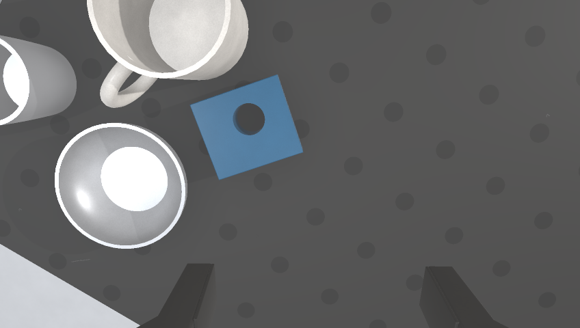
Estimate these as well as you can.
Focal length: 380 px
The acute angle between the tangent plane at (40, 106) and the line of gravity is 2 deg.
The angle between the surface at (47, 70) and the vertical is 2 deg.
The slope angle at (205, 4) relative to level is 0 deg.
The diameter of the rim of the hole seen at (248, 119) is 24 millimetres.
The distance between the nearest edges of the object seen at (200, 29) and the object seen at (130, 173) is 16 millimetres.
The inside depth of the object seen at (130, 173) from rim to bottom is 27 millimetres.
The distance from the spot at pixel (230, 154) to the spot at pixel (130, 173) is 91 millimetres.
